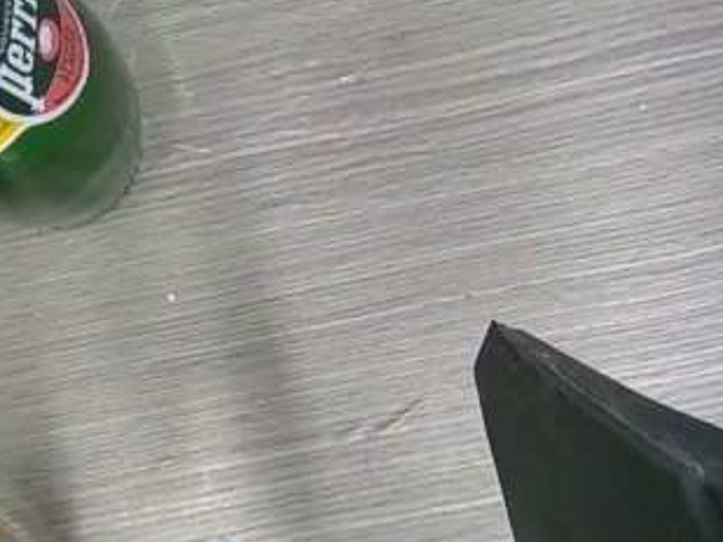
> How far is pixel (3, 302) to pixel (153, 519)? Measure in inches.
3.6 in.
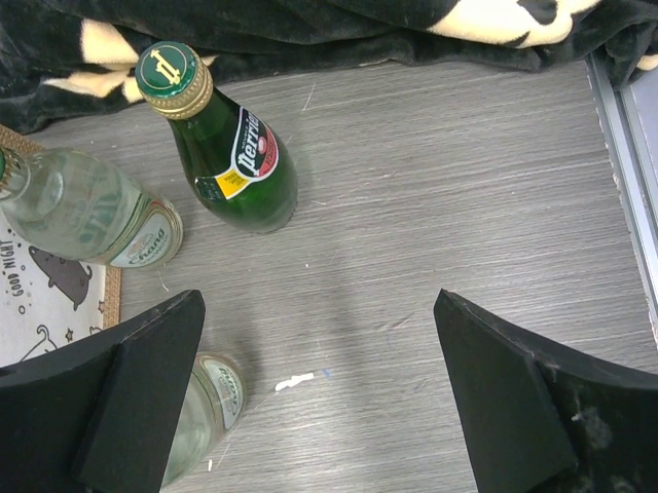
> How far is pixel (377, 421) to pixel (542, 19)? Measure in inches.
12.6 in.
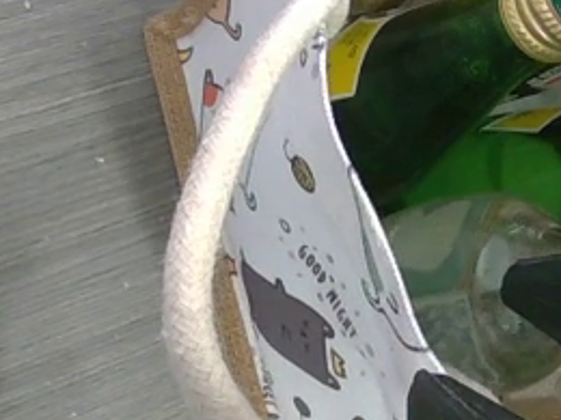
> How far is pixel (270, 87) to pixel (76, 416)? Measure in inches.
7.8 in.
